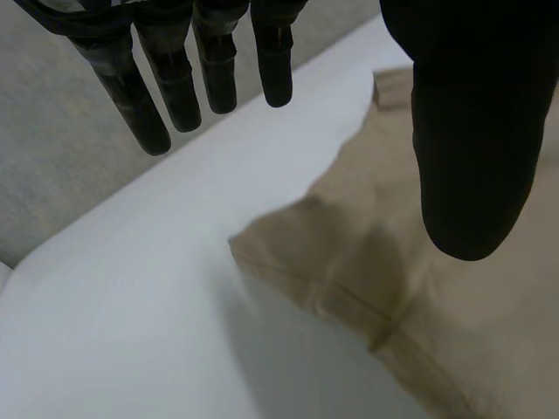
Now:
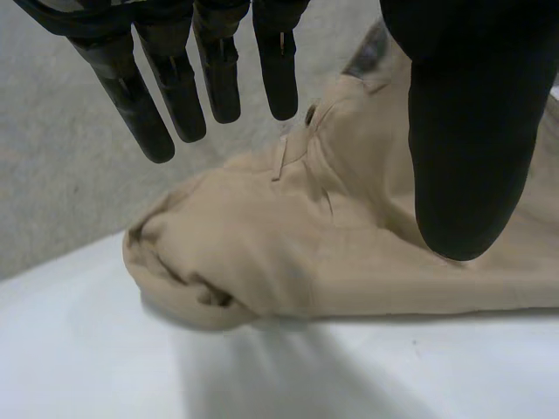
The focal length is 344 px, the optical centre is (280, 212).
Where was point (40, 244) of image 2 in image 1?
[128, 160]
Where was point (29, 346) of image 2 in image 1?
[187, 241]
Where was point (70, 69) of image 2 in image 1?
out of view
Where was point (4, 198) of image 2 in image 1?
[83, 116]
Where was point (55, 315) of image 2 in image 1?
[192, 214]
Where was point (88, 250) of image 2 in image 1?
[177, 157]
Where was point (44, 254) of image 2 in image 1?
[133, 169]
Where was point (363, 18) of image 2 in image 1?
out of view
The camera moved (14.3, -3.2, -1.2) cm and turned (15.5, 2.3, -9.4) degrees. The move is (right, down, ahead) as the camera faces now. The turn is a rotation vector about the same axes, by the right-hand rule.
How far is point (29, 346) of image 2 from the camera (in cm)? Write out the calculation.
Same point in image 1: (187, 241)
Lens distortion: small
With the camera's turn undone = (187, 241) rotated by (-15.5, -2.3, 9.4) degrees = (155, 321)
Shift in x = 155 − 29 = 126 px
Pixels from centre = 155 − 280 = -125 px
Depth = (focal length × move right − pixels from centre × move ahead) ÷ shift = (344 × 14.3 − (-125) × (-1.2)) ÷ 126 = (4919.2 − 150) ÷ 126 = 4769.2 ÷ 126 = 37.9 cm
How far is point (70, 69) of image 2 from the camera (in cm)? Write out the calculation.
Same point in image 1: out of view, so can't triangulate
Depth ≈ 56.6 cm
